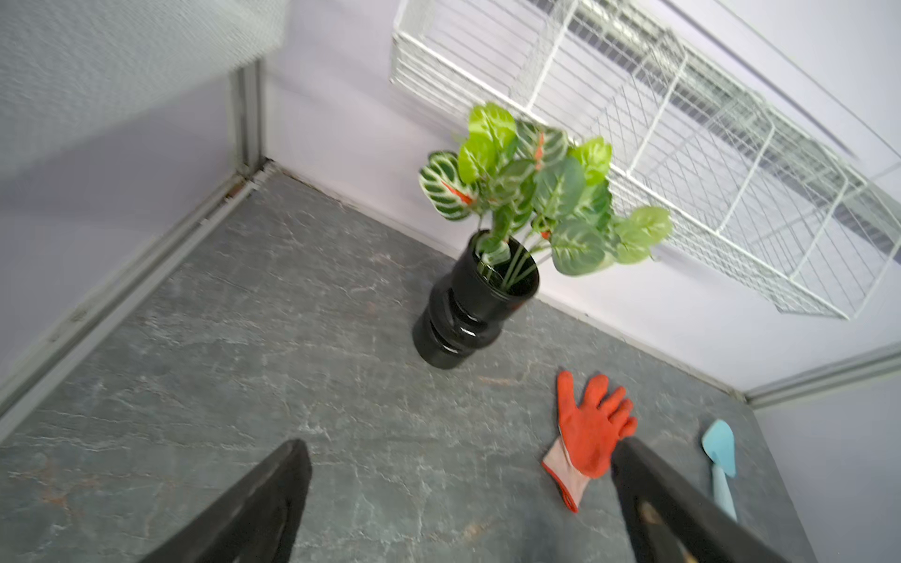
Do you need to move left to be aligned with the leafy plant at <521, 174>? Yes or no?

no

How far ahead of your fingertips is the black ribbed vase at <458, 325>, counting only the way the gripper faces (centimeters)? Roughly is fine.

25 centimeters from the fingertips.

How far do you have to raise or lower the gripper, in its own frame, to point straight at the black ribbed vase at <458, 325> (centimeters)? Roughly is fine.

The gripper should go 13 centimeters down.

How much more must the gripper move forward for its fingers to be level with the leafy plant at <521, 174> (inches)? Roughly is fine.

The leafy plant at <521, 174>: 8 inches.

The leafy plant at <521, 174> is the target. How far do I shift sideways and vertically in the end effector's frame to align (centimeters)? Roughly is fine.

It's 6 centimeters right and 4 centimeters up.

